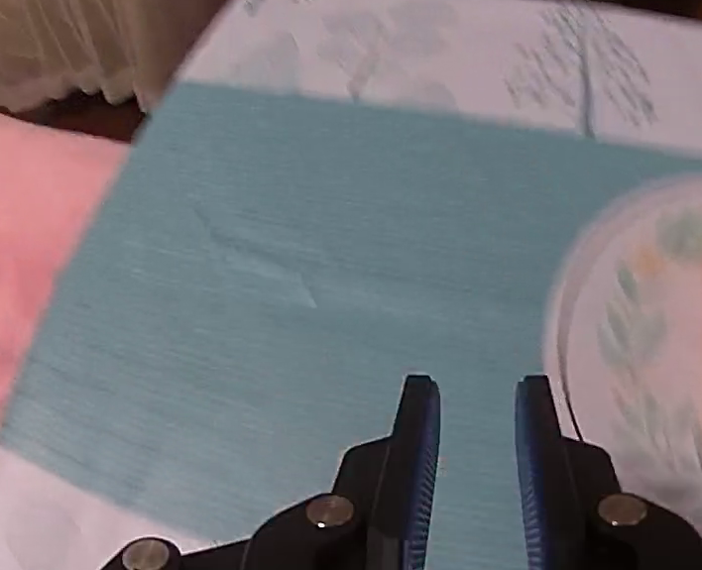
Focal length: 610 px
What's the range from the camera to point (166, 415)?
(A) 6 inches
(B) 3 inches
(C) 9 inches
(C)
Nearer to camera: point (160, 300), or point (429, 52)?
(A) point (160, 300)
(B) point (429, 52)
(A)
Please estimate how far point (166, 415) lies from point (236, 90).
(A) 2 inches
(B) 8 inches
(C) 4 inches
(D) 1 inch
(B)
